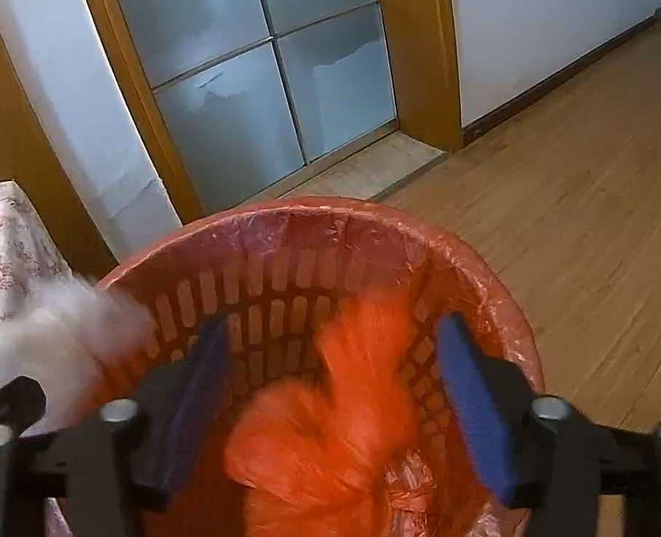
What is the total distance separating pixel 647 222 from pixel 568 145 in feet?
1.650

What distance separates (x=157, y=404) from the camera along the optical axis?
83mm

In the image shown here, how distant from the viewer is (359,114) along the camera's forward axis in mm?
1634

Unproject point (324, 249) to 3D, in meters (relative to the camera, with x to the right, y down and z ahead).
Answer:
(-0.004, -0.013, 0.305)

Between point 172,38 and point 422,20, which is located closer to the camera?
point 172,38

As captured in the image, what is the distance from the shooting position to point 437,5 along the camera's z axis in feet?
3.924

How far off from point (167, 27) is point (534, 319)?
127.1 centimetres

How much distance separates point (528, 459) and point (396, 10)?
1.584 meters

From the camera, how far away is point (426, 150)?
1.638m

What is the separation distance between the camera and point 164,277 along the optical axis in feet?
0.986

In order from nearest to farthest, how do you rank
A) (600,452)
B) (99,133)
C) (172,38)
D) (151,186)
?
(600,452) < (99,133) < (151,186) < (172,38)

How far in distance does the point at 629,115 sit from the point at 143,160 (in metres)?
1.924

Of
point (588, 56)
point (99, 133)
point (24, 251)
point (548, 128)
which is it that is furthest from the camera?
point (588, 56)

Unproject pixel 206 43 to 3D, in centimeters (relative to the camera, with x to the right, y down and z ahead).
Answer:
(-37.2, -65.8, 116.2)

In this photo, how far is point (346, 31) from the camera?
55.15 inches

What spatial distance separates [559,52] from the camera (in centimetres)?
172.6

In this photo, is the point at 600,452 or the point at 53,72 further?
the point at 53,72

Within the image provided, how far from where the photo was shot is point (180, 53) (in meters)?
1.134

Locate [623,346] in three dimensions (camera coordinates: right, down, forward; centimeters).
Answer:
(70.8, 21.2, 90.5)

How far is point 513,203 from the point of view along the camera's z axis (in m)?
1.346

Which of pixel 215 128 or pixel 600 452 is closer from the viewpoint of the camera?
pixel 600 452

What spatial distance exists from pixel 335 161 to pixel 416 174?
1.065 ft

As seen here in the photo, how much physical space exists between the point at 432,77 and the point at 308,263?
134.7 centimetres
